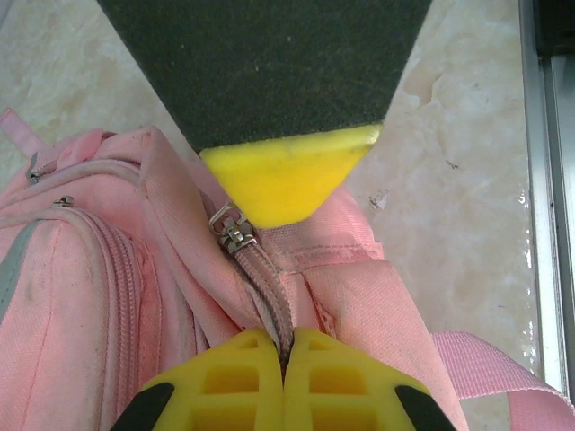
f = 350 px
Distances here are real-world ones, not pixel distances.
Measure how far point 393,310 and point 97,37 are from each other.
535 mm
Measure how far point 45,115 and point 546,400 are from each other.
552 mm
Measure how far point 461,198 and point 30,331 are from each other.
262 mm
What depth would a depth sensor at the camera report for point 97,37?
467 mm
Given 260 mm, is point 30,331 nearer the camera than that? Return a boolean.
True
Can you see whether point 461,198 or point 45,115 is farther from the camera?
Point 45,115
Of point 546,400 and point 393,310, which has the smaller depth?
Point 393,310
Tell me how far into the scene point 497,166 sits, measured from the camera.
256 mm
